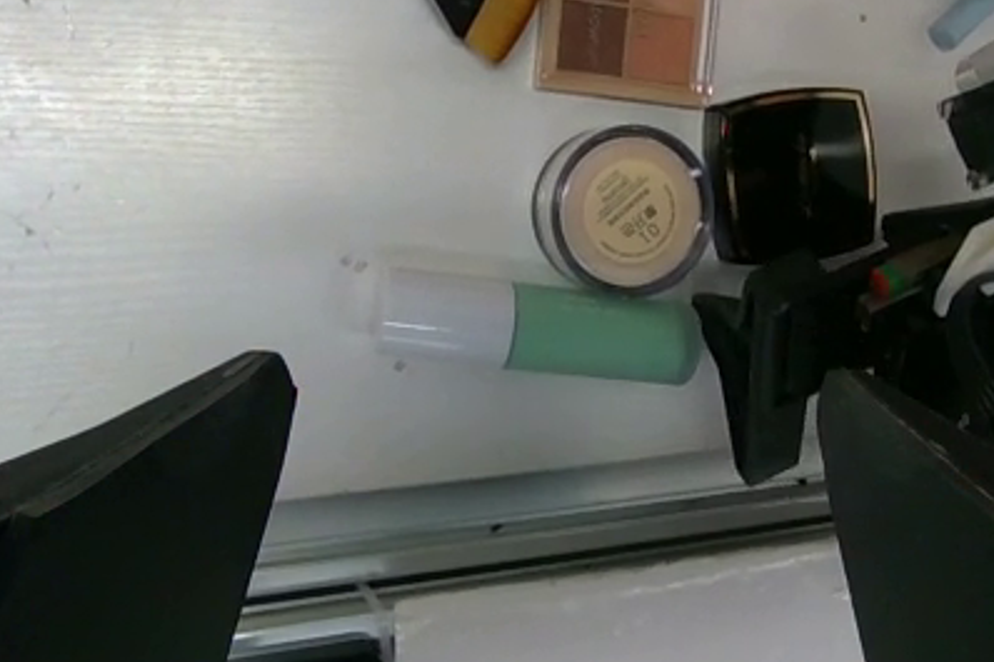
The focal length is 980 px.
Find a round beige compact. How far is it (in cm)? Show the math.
Position in the image: (620, 196)
Endpoints: (535, 209), (710, 209)
Apparent size = 710 - 535 = 175 px
Actual size ~ 6.4 cm
Distance from the camera = focal length * actual size / apparent size = 980 * 6.4 / 175 = 35.8 cm
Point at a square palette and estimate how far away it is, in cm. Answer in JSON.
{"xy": [625, 33], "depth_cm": 36.2}
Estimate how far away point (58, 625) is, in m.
0.087
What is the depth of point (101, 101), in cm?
31.5
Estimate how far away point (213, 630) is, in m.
0.122
